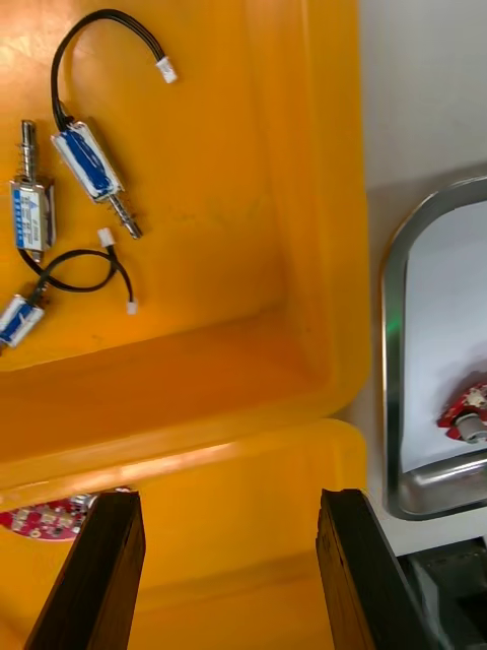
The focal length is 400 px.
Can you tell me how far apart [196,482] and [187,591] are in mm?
162

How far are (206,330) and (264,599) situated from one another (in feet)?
1.02

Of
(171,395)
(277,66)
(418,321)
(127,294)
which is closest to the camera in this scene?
(277,66)

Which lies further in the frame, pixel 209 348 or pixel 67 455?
pixel 209 348

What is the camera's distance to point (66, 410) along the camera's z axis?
19.3 centimetres

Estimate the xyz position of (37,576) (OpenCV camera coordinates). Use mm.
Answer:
(-167, 221, 333)

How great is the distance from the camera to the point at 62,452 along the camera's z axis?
0.565 ft

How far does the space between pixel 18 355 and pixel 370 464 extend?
0.848 ft

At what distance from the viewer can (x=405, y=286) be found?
217mm

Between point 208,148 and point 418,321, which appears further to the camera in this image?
point 418,321

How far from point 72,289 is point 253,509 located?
0.23 metres

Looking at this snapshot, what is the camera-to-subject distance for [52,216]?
0.18m

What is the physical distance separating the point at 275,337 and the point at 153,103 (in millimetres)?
122

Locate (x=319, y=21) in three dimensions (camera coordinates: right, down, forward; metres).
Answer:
(0.022, -0.076, 0.102)

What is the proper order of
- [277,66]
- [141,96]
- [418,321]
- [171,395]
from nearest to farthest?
[277,66] < [141,96] < [171,395] < [418,321]

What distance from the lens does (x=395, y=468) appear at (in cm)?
27.4

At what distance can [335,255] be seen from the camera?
13.6cm

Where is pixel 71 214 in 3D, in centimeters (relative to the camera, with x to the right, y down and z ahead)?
(-7.5, -4.7, 18.4)

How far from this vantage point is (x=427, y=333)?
243 millimetres

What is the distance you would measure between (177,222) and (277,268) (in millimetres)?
57

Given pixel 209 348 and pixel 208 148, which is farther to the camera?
pixel 209 348

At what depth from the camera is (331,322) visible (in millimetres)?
151

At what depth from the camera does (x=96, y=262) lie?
0.20 metres
